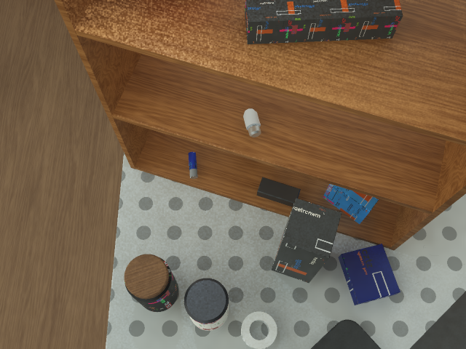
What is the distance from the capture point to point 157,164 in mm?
936

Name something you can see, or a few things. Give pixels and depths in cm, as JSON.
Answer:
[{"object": "box", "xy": [350, 202], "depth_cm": 85.0}]

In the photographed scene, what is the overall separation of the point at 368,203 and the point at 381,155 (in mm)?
129

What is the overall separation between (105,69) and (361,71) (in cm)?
34.4

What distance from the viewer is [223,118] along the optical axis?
75.1cm

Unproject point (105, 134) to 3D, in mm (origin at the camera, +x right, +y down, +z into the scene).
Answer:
(-521, -162, 2026)

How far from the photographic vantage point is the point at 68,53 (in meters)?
2.179

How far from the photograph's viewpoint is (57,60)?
7.099 ft

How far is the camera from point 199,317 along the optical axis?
0.721 meters

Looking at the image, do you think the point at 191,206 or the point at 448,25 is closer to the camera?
the point at 448,25

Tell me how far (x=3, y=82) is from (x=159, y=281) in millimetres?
1739

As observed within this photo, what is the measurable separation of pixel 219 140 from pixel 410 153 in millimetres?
282

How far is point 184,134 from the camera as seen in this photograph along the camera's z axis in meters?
0.740

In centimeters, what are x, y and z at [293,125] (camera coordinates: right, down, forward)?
(9.0, -7.4, 74.7)

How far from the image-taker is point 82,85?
2.116m

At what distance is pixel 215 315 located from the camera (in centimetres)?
72.2

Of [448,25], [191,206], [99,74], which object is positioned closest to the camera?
[448,25]

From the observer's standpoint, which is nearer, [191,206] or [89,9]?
[89,9]
